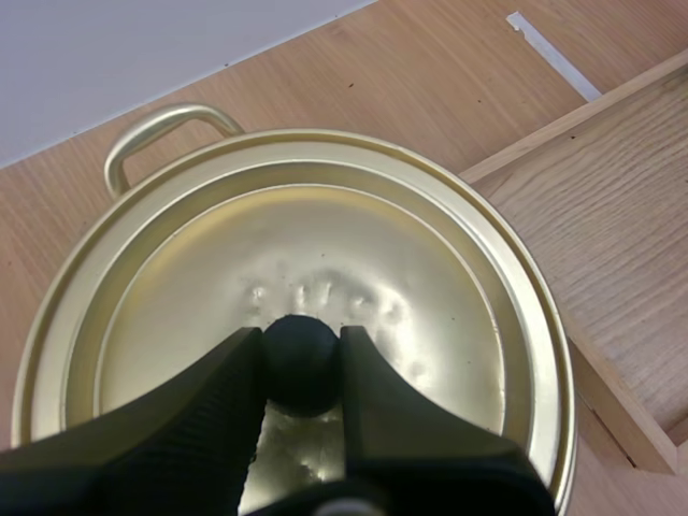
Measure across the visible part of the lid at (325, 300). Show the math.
Physical size: about 15.3 cm
Edge pixels: (62, 269), (561, 328)
Size in the image = sqrt((561 - 62)^2 + (328 - 269)^2) = 502 px
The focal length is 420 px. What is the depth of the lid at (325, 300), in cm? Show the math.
Depth = focal length * physical size / size in the image = 420 * 15.3 / 502 = 12.8 cm
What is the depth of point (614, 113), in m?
0.24
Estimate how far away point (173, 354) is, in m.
0.12
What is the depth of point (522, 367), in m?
0.13
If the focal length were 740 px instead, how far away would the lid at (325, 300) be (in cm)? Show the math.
Depth = focal length * physical size / size in the image = 740 * 15.3 / 502 = 22.6 cm
